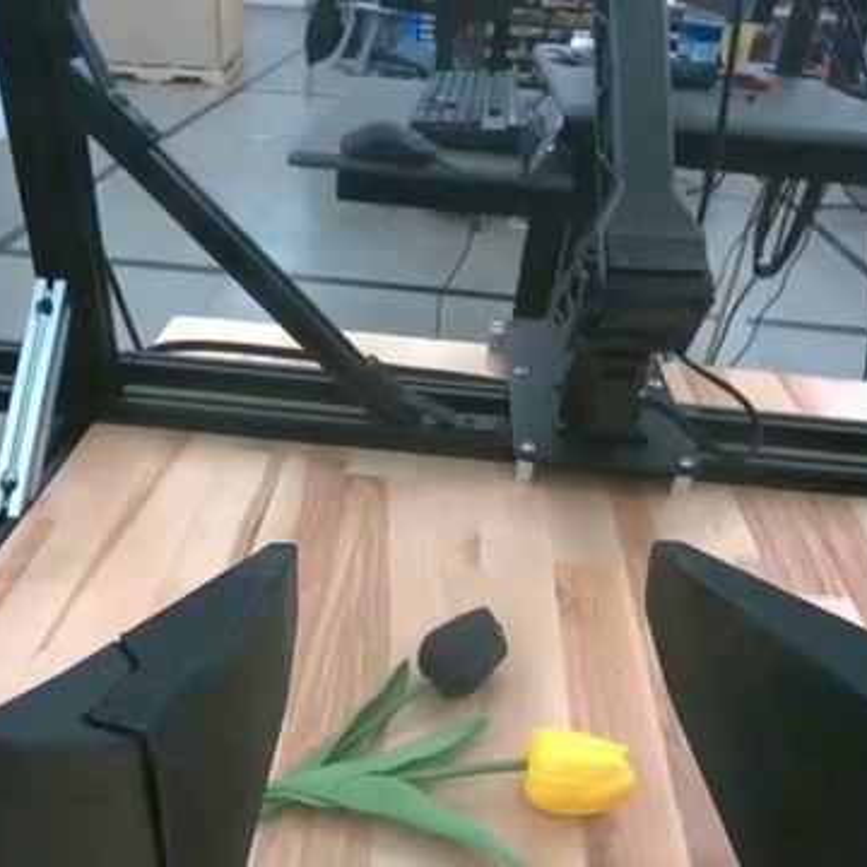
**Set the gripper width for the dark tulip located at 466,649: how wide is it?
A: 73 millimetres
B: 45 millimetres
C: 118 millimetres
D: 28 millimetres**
B

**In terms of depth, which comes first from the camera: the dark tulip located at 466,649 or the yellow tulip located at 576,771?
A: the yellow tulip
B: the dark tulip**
A

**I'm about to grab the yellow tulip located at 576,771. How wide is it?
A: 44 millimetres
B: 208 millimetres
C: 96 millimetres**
A

